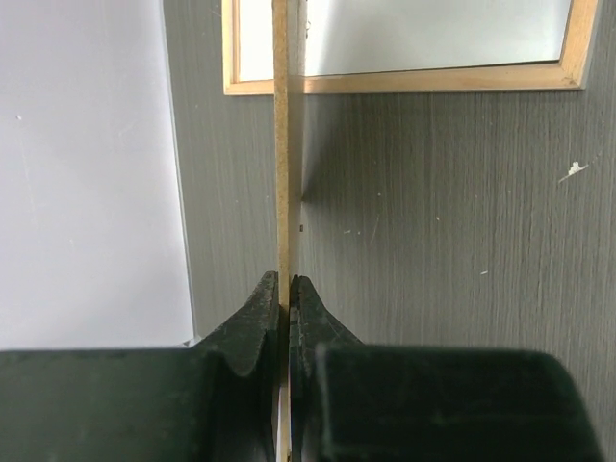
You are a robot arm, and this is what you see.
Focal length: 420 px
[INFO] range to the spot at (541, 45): 14 inches
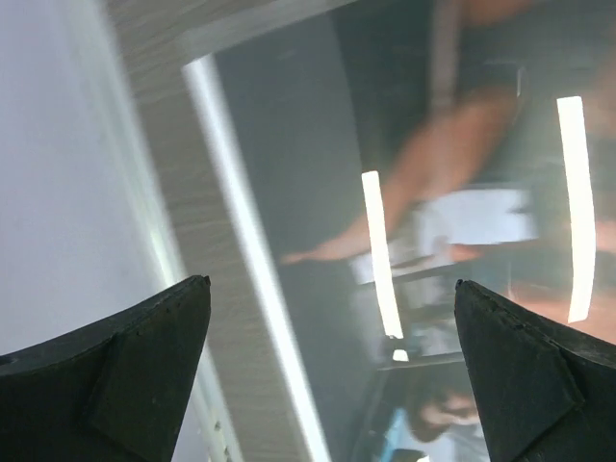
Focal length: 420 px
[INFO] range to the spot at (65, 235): 14 inches
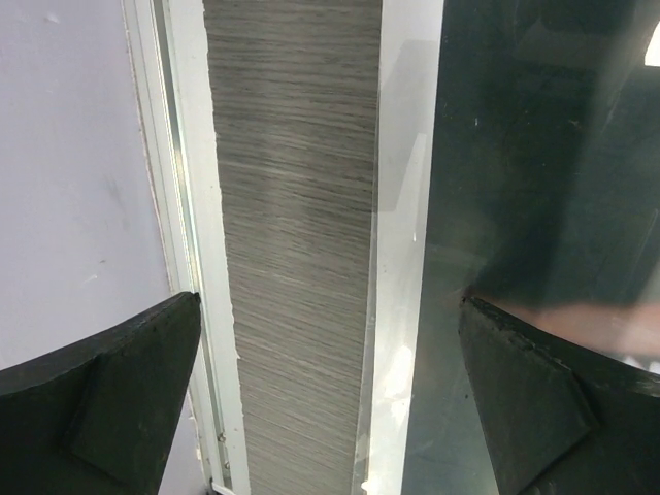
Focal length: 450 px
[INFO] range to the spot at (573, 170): 5 inches
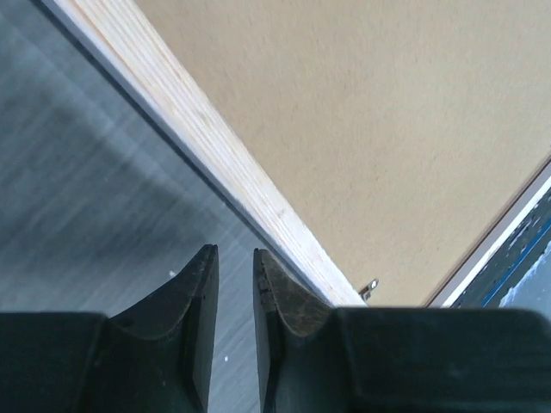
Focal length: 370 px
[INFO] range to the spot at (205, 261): 5 inches
